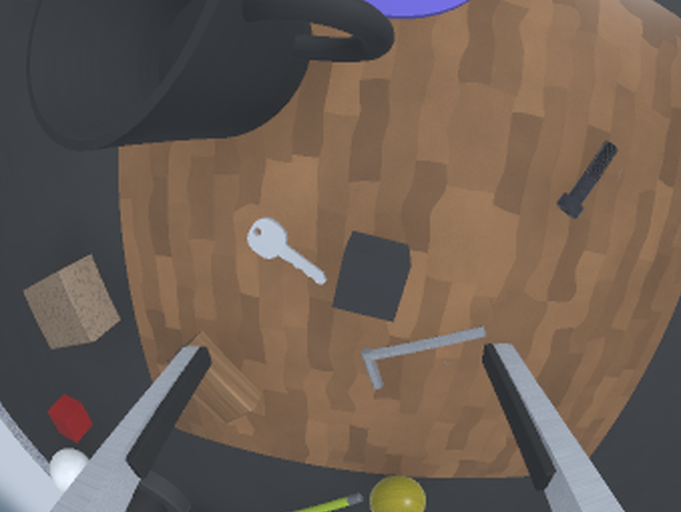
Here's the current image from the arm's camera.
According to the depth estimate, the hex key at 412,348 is 163 millimetres from the camera.
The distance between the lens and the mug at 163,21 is 120 millimetres.
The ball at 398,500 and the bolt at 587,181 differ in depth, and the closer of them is the bolt.
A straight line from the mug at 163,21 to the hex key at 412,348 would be 206 millimetres long.
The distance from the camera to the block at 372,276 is 130 millimetres.
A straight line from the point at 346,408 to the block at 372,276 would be 104 millimetres long.
